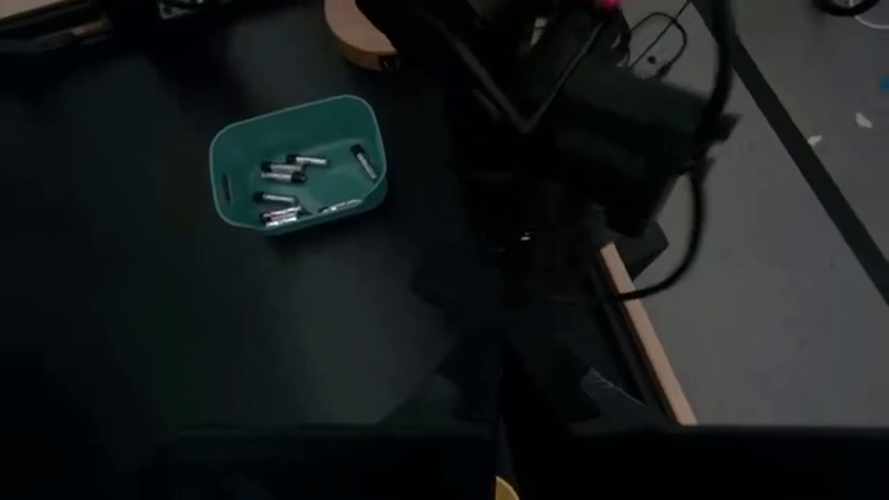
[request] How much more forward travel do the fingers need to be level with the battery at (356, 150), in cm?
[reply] 37.2 centimeters
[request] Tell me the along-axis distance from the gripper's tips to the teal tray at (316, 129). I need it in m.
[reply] 0.369 meters
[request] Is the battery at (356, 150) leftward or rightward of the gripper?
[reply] left
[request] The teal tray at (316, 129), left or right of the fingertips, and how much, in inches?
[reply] 5.6 inches to the left
